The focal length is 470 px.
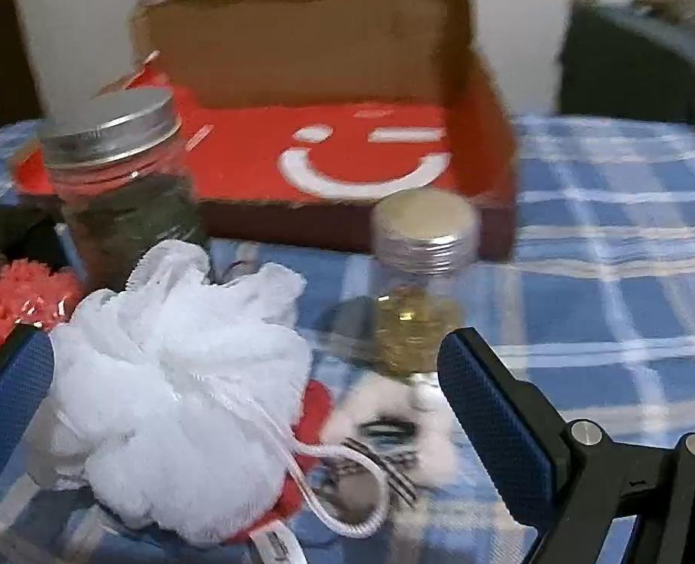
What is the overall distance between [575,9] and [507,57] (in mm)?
259

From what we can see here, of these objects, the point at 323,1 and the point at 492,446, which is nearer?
the point at 492,446

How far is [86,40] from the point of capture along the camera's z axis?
1274 mm

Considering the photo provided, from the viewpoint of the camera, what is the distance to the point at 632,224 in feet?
0.961

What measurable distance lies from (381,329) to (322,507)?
85mm

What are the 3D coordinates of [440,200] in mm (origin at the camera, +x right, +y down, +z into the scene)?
(38, -32, 186)

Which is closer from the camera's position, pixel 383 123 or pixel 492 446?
pixel 492 446

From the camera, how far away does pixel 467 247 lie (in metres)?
0.175

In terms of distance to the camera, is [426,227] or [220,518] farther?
[426,227]

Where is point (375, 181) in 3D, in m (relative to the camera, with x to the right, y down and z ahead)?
(0.023, -0.075, 0.351)

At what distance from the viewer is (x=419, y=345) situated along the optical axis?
20.4 cm

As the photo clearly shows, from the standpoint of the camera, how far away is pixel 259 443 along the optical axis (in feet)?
0.409

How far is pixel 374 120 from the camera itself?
0.446 m

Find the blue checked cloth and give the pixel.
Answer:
[663,245]

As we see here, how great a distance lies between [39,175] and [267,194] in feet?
0.620

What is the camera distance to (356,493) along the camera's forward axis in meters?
0.168

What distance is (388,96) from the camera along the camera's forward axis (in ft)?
1.550

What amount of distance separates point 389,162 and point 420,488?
0.272 m
